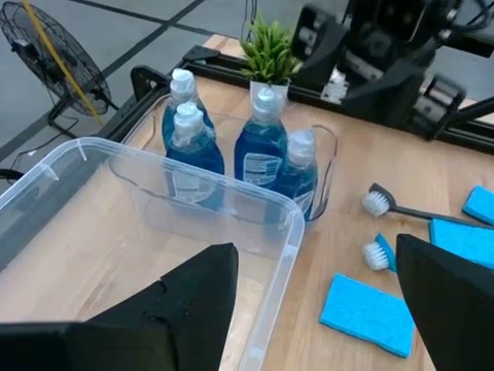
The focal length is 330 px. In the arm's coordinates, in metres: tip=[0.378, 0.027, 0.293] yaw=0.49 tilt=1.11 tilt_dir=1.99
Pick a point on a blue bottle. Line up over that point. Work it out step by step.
Blue bottle: pixel (296, 180)
Going straight down, the gripper lands: below the image
Offset right in the image ~ 0.027 m
Offset up in the image ~ 0.192 m
Image right, in the arm's axes = (cos(yaw), sin(yaw)) = (cos(0.49), sin(0.49)) = (0.882, 0.471)
Image up, in the arm's axes = (-sin(yaw), cos(yaw)) = (-0.471, 0.882)
Move = offset right * image right + offset up * image up = 0.027 * (0.882, 0.471) + 0.192 * (-0.471, 0.882) = (-0.067, 0.182) m
Goal = tip + move = (0.378, 0.027) + (-0.067, 0.182) = (0.311, 0.209) m
Length of the move = sqrt((-0.067)**2 + 0.182**2) = 0.194 m
Lined up already (within 0.02 m)? 0.194 >= 0.02, so no
